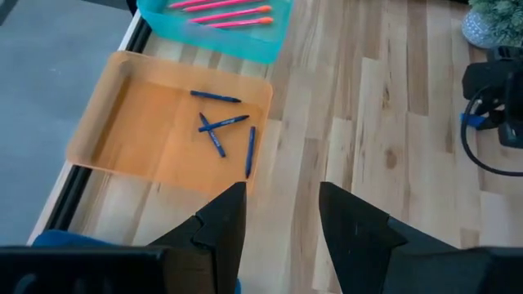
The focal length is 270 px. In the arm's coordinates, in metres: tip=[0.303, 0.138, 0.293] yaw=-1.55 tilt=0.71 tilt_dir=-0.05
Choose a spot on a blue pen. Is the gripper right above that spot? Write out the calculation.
Blue pen: pixel (202, 117)
Spot straight below the gripper: (259, 234)
Offset right in the picture ≈ -0.097 m
Offset up in the picture ≈ 0.189 m
Picture right, in the arm's axes = (cos(yaw), sin(yaw)) = (cos(-1.55), sin(-1.55)) = (0.021, -1.000)
Picture up, in the arm's axes = (-sin(yaw), cos(yaw)) = (1.000, 0.021)
Move = offset right × picture right + offset up × picture up = -0.097 × (0.021, -1.000) + 0.189 × (1.000, 0.021) = (0.187, 0.101) m
Target = tip + move = (0.303, 0.138) + (0.187, 0.101) = (0.490, 0.239) m
Distance to move = √(0.187² + 0.101²) = 0.213 m
Lined up (within 0.02 m)? 0.213 ≥ 0.02, so no
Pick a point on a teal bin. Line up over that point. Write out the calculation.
Teal bin: pixel (253, 43)
Spot straight below the gripper: (259, 234)
Offset right in the picture ≈ -0.012 m
Offset up in the picture ≈ 0.309 m
Picture right, in the arm's axes = (cos(yaw), sin(yaw)) = (cos(-1.55), sin(-1.55)) = (0.021, -1.000)
Picture up, in the arm's axes = (-sin(yaw), cos(yaw)) = (1.000, 0.021)
Move = offset right × picture right + offset up × picture up = -0.012 × (0.021, -1.000) + 0.309 × (1.000, 0.021) = (0.309, 0.018) m
Target = tip + move = (0.303, 0.138) + (0.309, 0.018) = (0.612, 0.156) m
Distance to move = √(0.309² + 0.018²) = 0.310 m
Lined up already (within 0.02 m)? 0.310 ≥ 0.02, so no
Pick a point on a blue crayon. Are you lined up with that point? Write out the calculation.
Blue crayon: pixel (207, 95)
Spot straight below the gripper: (259, 234)
Offset right in the picture ≈ -0.090 m
Offset up in the picture ≈ 0.230 m
Picture right, in the arm's axes = (cos(yaw), sin(yaw)) = (cos(-1.55), sin(-1.55)) = (0.021, -1.000)
Picture up, in the arm's axes = (-sin(yaw), cos(yaw)) = (1.000, 0.021)
Move = offset right × picture right + offset up × picture up = -0.090 × (0.021, -1.000) + 0.230 × (1.000, 0.021) = (0.228, 0.095) m
Target = tip + move = (0.303, 0.138) + (0.228, 0.095) = (0.531, 0.233) m
Distance to move = √(0.228² + 0.095²) = 0.247 m
Lined up (within 0.02 m)? 0.247 ≥ 0.02, so no
